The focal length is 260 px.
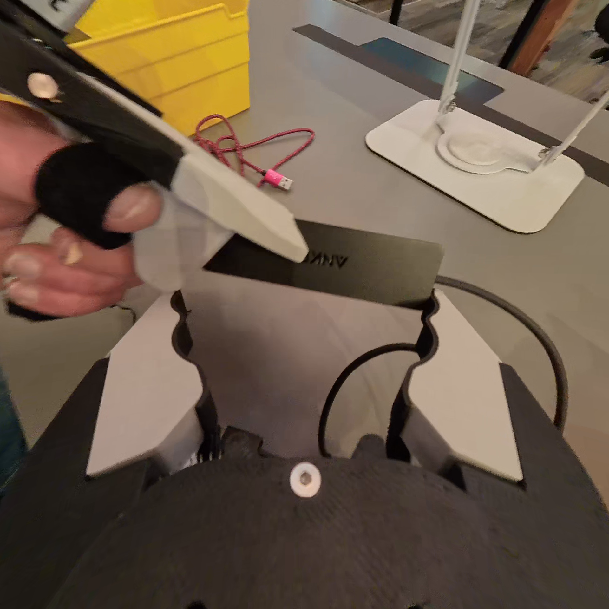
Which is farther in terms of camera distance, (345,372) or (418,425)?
(345,372)

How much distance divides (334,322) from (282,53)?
50.7cm

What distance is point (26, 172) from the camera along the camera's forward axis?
0.081m

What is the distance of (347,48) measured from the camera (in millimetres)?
459

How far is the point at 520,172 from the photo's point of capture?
0.299m

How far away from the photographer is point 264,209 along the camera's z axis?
99mm

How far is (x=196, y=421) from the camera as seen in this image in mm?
67

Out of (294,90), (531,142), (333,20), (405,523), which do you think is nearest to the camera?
(405,523)

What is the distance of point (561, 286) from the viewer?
0.231 meters

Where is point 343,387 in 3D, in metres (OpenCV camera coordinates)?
(0.028, 0.060, 0.185)

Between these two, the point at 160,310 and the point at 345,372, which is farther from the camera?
the point at 345,372

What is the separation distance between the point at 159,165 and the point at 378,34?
65.6 centimetres

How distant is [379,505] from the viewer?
46 mm

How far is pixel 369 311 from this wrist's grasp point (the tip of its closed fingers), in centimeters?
8.5

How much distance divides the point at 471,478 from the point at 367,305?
6.61 inches

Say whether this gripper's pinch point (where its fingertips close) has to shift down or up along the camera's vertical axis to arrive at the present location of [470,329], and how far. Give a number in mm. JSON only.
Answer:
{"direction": "down", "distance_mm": 24}

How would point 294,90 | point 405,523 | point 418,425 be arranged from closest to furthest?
point 405,523
point 418,425
point 294,90

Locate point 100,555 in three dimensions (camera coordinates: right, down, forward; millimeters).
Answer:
(-32, 40, 40)

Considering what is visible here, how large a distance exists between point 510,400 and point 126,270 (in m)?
0.158

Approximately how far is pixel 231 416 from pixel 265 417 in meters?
0.023

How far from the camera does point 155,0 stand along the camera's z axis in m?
0.349

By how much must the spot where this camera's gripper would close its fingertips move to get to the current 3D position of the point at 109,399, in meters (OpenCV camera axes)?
(-0.053, 0.040, -0.084)

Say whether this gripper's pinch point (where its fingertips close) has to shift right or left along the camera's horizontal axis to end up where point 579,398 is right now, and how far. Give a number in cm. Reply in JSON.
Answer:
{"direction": "right", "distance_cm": 19.9}

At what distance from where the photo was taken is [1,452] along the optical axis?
0.756 ft

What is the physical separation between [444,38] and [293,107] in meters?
3.026

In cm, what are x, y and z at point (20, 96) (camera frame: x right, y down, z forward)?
(-7.9, -5.8, 7.1)

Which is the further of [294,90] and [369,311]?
[294,90]
